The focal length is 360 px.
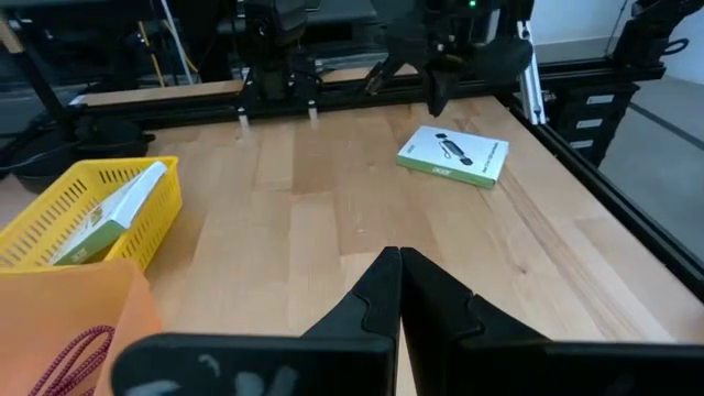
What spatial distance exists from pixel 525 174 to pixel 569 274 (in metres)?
0.149

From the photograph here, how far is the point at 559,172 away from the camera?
0.420 meters

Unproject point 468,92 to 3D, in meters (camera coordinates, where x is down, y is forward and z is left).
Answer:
(-0.179, 0.584, -0.185)

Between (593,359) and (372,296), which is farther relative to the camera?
(372,296)

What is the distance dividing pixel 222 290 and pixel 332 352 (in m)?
0.303

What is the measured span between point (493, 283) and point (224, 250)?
249 millimetres

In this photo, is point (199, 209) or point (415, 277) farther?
point (199, 209)

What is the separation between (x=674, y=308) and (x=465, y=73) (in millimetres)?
288

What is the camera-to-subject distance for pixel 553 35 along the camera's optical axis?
302.4cm

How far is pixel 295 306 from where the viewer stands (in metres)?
0.293

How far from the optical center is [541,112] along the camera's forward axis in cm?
50.8

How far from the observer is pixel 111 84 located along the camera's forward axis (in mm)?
2500

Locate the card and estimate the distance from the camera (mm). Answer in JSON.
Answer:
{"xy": [453, 154], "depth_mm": 429}

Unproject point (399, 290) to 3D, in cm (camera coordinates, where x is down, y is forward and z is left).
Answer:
(1.9, 7.7, -1.0)

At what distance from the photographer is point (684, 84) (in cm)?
247.0

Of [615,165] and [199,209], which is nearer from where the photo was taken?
[199,209]

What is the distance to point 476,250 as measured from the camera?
331 millimetres

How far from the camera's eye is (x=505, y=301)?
287mm
